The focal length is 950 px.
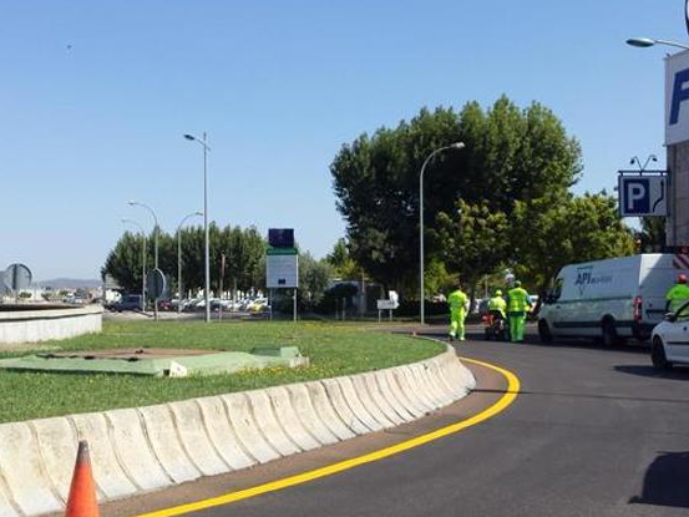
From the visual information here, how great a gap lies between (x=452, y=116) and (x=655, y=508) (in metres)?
49.9

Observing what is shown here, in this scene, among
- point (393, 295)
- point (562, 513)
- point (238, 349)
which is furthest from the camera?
point (393, 295)

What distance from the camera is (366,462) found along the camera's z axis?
28.6 feet

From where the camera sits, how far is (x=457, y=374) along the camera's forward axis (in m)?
15.6

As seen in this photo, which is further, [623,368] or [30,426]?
[623,368]

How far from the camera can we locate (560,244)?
48.3 meters

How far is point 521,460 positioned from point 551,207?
144 feet

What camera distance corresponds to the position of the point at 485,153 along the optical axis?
177 feet

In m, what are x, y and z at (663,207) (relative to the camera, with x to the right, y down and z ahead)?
(12.12, -1.94, 36.44)

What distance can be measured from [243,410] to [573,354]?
1542 cm

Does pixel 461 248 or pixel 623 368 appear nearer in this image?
pixel 623 368

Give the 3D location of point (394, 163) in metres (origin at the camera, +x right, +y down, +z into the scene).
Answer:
(2.93, -5.57, 56.13)

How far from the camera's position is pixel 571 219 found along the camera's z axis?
4793cm

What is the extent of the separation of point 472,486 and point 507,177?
158 feet

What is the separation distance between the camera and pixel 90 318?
90.2 feet

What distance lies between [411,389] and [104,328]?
21.0m

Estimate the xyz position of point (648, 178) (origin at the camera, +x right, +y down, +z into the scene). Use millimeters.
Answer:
(11600, -3039, 36608)

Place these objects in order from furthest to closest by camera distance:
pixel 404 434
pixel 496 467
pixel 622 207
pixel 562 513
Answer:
pixel 622 207, pixel 404 434, pixel 496 467, pixel 562 513

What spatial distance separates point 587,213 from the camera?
47.8 metres

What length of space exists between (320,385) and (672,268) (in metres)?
17.0

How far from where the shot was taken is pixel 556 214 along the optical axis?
48.9 metres

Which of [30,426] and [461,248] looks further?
[461,248]

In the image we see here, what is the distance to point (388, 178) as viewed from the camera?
5683 centimetres
